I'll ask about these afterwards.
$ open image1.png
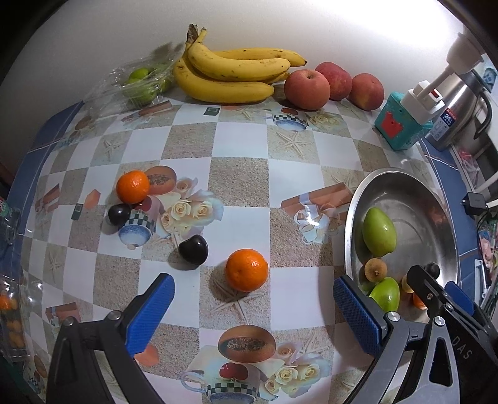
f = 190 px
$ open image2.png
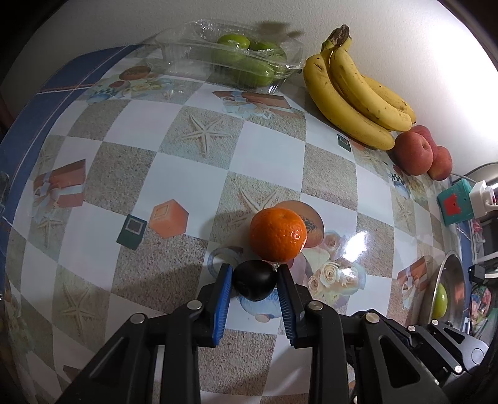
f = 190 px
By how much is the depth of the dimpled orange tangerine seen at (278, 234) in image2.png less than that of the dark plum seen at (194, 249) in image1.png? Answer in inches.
1.6
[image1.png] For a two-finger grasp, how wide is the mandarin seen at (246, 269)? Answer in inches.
1.4
